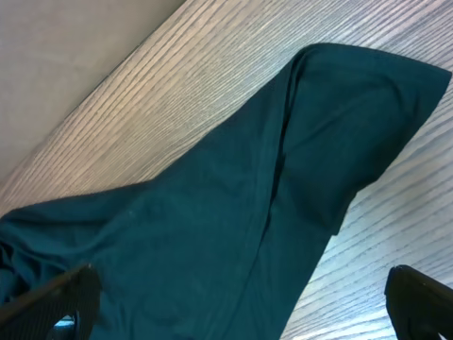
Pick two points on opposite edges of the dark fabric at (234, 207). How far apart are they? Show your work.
Real span: about 20.5 cm
Endpoints: (199, 142), (291, 310)
Span in the image = sqrt((291 - 199)^2 + (310 - 142)^2) = 192 px
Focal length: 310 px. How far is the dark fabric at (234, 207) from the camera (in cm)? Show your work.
Distance from the camera = focal length * real span / span in the image = 310 * 20.5 / 192 = 33.1 cm
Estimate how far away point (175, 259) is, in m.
0.37
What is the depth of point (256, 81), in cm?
31.7
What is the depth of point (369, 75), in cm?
27.4
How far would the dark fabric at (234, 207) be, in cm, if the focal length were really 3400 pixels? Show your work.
Distance from the camera = focal length * real span / span in the image = 3400 * 20.5 / 192 = 363.0 cm
